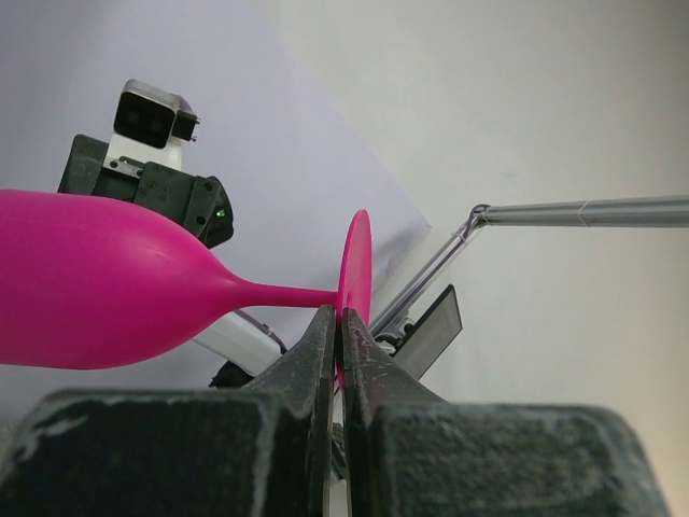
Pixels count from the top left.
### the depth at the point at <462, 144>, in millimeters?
1055 mm

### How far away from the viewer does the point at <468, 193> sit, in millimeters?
1077 mm

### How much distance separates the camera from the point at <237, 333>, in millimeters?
517 mm

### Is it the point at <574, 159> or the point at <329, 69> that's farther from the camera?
the point at <574, 159>

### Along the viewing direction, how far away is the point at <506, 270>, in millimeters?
1103 mm

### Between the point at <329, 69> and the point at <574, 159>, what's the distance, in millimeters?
740 mm

